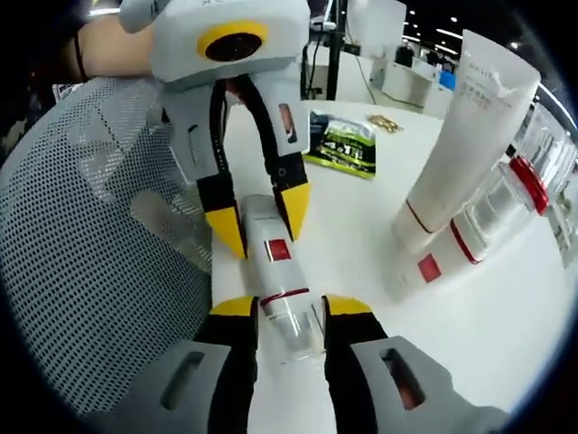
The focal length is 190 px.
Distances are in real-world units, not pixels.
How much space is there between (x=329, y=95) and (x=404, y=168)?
1.611 feet

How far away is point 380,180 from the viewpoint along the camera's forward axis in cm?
20.6

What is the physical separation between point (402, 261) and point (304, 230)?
93mm

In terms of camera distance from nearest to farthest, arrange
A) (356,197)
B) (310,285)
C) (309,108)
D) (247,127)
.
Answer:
(310,285), (356,197), (247,127), (309,108)

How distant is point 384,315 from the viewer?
11.7 centimetres

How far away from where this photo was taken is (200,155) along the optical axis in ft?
0.336

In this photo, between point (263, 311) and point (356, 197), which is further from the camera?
point (356, 197)

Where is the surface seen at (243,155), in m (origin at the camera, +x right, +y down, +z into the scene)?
(-0.059, -0.072, 0.227)

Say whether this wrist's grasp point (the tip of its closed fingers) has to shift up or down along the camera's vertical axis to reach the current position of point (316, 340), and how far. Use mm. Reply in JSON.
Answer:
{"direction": "down", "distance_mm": 20}

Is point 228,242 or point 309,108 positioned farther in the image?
point 309,108

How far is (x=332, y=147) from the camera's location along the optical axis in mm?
235

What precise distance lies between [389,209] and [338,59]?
0.572 metres

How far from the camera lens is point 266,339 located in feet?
0.353

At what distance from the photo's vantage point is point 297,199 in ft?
0.429

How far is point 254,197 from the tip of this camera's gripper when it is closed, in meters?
0.081

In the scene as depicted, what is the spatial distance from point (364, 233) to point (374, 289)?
2.05 inches

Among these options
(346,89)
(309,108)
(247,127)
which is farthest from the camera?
(346,89)

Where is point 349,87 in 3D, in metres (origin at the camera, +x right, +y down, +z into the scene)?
(0.602, -1.305, 1.592)

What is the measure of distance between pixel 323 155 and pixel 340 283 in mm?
154

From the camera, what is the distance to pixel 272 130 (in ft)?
0.365

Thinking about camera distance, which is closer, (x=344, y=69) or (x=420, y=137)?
(x=420, y=137)

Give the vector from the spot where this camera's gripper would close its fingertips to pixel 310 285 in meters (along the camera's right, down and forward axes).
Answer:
(0.003, -0.002, 0.006)

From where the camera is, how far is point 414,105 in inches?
99.35

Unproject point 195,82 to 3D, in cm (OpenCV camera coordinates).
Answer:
(-5.3, -7.2, 7.7)

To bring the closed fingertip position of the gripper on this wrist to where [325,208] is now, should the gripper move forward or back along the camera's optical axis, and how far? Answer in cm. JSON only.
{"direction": "forward", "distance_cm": 5.1}

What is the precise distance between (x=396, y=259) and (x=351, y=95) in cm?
207.4

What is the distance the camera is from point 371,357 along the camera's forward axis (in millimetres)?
45
